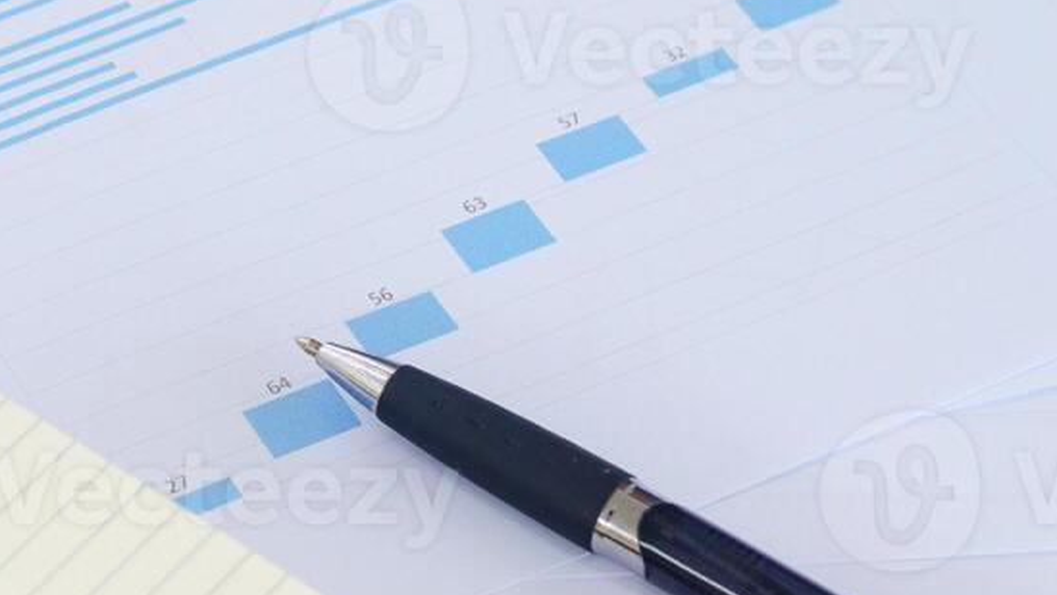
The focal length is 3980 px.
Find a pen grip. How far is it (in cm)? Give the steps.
Location: (501, 451)
Endpoints: (384, 386), (605, 505)
Apparent size = sqrt((605 - 384)^2 + (505 - 386)^2) = 251 px
Physical size ≈ 3.3 cm
Distance = focal length * physical size / apparent size = 3980 * 3.3 / 251 = 52.3 cm
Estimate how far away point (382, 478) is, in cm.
54.0
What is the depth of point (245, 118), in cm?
58.1
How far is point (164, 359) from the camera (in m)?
0.554
